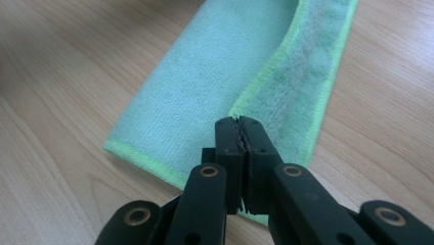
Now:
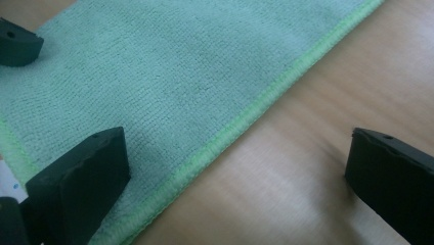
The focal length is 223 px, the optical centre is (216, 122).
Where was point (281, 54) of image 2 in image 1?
[223, 55]
